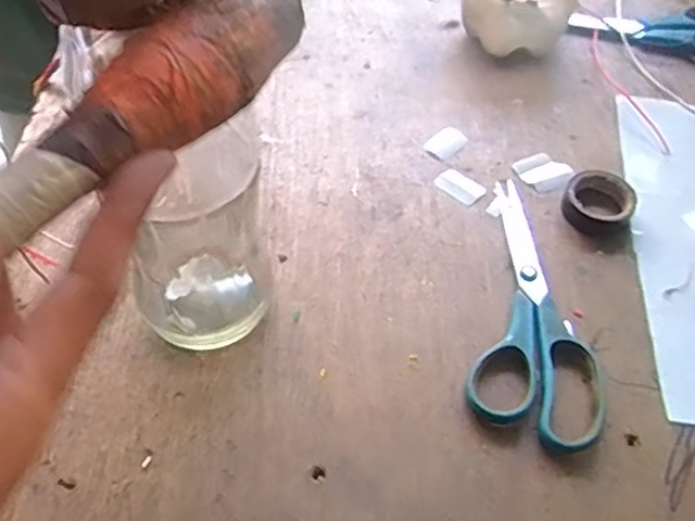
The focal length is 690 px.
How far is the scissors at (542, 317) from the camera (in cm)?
43.6
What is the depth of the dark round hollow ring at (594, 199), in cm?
48.6
